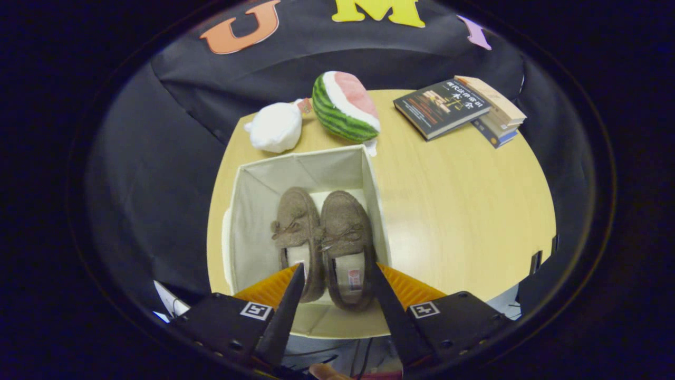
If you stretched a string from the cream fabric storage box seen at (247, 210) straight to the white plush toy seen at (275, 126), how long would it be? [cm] 24.6 cm.
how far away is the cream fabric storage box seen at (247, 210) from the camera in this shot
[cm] 23.8 cm.
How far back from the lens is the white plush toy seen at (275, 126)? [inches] 14.1 in.
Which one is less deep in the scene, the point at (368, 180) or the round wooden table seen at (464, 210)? The point at (368, 180).
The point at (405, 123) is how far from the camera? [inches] 17.0 in.
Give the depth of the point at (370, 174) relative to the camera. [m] 0.206 m.
